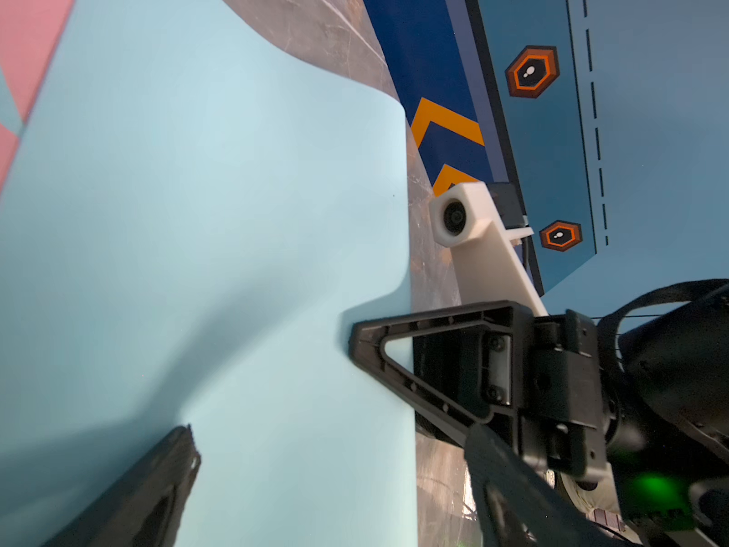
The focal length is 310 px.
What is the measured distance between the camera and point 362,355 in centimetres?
13.4

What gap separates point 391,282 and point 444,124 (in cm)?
29.1

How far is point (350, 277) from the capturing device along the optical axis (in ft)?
0.474

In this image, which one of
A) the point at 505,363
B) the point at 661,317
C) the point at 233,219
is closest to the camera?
the point at 233,219

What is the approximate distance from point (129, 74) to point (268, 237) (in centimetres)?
6.4

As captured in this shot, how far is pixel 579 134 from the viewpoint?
349mm

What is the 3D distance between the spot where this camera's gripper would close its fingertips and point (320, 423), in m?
0.032

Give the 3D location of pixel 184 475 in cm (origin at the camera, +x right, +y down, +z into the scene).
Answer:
(-5.2, 5.4, 8.3)

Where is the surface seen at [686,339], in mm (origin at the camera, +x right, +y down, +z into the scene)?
(157, 30, 168)

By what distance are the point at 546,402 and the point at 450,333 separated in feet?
0.153

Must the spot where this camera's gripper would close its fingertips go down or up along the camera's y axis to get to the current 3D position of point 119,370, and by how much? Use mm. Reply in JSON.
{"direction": "up", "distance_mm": 23}

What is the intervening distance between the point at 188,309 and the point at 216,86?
7.7 cm

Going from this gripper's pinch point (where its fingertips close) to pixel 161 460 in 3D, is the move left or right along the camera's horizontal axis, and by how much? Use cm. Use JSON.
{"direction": "left", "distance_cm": 4.1}

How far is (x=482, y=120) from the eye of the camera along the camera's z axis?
1.200 feet

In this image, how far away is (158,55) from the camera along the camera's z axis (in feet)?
0.301

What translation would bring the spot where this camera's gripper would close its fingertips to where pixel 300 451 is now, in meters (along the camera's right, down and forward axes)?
(-0.015, 0.016, 0.024)

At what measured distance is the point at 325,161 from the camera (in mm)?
148

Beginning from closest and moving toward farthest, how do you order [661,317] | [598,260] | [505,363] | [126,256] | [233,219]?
[126,256], [233,219], [505,363], [661,317], [598,260]

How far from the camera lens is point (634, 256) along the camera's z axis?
16.50 inches

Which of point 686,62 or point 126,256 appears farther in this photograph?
point 686,62

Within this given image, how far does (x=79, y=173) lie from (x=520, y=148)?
408 mm

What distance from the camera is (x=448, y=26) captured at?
1.044ft

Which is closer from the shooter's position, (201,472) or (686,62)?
(201,472)

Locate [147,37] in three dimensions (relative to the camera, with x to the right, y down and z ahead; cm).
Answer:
(-6.9, -7.1, 9.0)

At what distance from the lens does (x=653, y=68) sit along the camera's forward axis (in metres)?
0.301

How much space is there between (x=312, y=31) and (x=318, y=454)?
218 millimetres

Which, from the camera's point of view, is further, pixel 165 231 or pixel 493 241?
pixel 493 241
